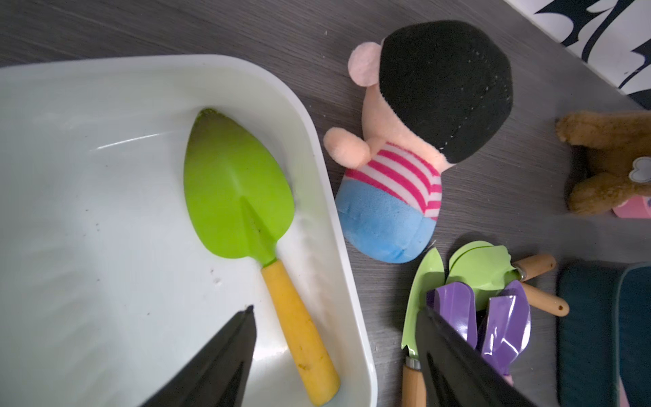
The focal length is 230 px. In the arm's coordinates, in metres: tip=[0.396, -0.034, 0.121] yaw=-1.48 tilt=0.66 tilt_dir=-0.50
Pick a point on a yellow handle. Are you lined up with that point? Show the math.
Yellow handle: pixel (315, 366)
Going straight down, the gripper lands at: (289, 276)
Error right in the picture ≈ 0.013 m
Error up in the picture ≈ -0.053 m
Picture right, in the arm's axes = (cos(yaw), sin(yaw)) = (cos(-1.48), sin(-1.48)) = (0.091, -0.996)
Picture up, in the arm's axes = (-sin(yaw), cos(yaw)) = (0.996, 0.091)
Move = error right × picture right + error up × picture up = 0.013 × (0.091, -0.996) + (-0.053) × (0.996, 0.091) = (-0.052, -0.018) m
Target = tip + move = (0.396, -0.034) + (-0.052, -0.018) = (0.344, -0.052) m
Length of the move = √((-0.052)² + (-0.018)²) = 0.055 m
Lined up (within 0.02 m)? 0.055 ≥ 0.02, so no
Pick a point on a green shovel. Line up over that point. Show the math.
Green shovel: pixel (238, 194)
Going straight down, the gripper lands at: (289, 276)
Error right in the picture ≈ -0.036 m
Error up in the picture ≈ 0.055 m
Picture right, in the arm's axes = (cos(yaw), sin(yaw)) = (cos(-1.48), sin(-1.48)) = (0.091, -0.996)
Picture up, in the arm's axes = (-sin(yaw), cos(yaw)) = (0.996, 0.091)
Move = error right × picture right + error up × picture up = -0.036 × (0.091, -0.996) + 0.055 × (0.996, 0.091) = (0.052, 0.041) m
Target = tip + move = (0.396, -0.034) + (0.052, 0.041) = (0.448, 0.007) m
Length of the move = √(0.052² + 0.041²) = 0.066 m
Already lined up (within 0.02 m)? 0.066 ≥ 0.02, so no
